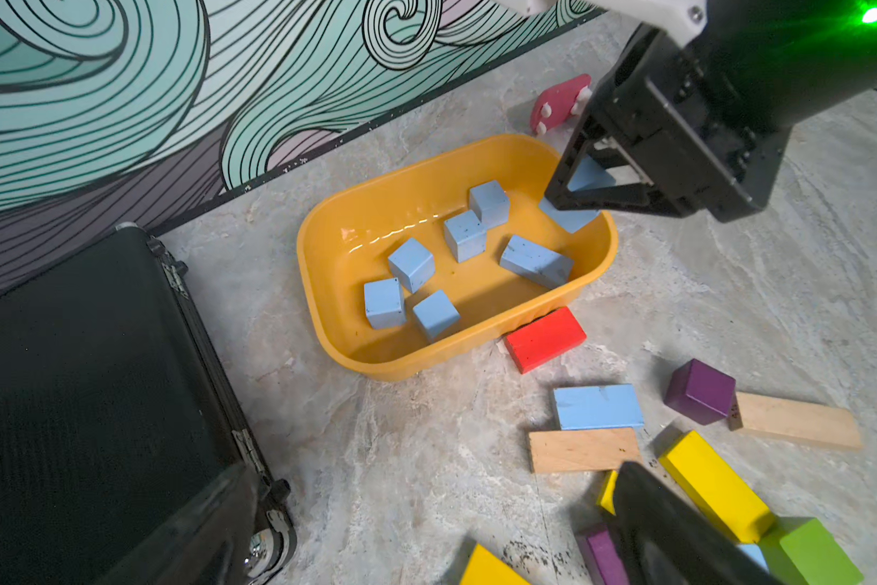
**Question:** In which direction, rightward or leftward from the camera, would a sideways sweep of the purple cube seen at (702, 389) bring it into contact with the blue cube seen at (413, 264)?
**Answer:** leftward

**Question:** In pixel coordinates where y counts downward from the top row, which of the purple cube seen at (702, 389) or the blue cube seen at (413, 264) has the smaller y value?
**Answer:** the blue cube

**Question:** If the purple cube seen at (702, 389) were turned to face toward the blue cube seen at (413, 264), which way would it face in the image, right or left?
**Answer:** left

